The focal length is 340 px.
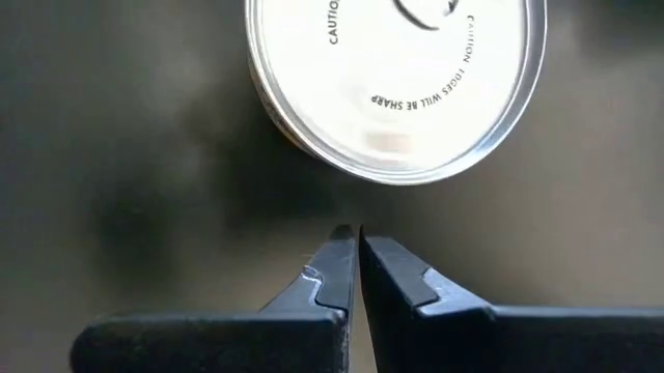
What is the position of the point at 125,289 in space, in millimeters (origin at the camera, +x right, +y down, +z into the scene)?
(-71, 35, 115)

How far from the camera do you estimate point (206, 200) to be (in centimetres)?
11.8

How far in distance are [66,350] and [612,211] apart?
23.5cm

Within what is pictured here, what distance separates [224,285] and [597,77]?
181 millimetres

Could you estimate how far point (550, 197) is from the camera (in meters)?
0.15

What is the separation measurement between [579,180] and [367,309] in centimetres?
12.6

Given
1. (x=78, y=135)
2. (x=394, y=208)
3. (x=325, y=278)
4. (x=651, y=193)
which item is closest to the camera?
(x=325, y=278)

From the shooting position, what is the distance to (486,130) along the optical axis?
11.7 cm

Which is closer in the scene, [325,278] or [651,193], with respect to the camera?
[325,278]

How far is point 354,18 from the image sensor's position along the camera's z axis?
3.73 inches

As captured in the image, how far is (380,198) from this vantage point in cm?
13.2

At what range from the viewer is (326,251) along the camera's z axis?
0.08 metres

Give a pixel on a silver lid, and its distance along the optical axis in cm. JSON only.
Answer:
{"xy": [399, 84], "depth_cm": 10.3}

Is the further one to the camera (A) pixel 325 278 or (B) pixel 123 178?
(B) pixel 123 178

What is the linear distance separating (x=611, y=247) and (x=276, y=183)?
0.17 metres

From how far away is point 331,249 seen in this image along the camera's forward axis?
84mm

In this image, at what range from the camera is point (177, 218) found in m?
0.12

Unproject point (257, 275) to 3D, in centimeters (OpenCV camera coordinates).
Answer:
(-2.7, 3.3, 12.5)
